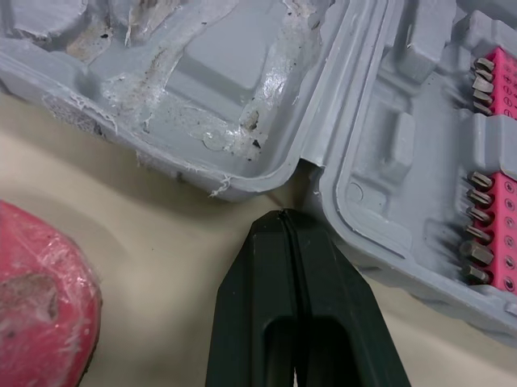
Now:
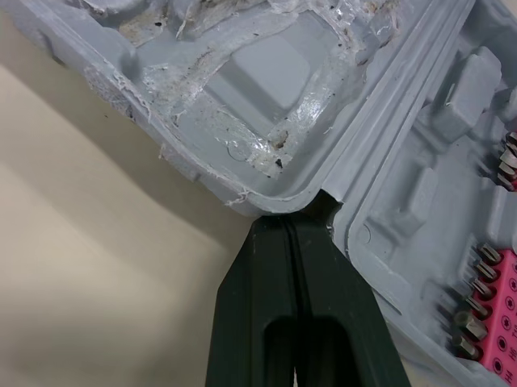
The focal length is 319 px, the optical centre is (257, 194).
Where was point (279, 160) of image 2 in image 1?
moved
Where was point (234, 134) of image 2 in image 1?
moved
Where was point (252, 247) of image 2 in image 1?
on the gripper
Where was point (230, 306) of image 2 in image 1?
on the gripper
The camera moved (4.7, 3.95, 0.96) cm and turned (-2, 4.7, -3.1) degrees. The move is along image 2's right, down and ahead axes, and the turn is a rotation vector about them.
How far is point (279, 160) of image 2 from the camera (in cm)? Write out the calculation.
In image 1: it moved, so can't triangulate
Depth ≈ 10.5 cm
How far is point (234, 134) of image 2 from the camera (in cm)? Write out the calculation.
In image 1: it moved, so can't triangulate
Depth ≈ 10.1 cm
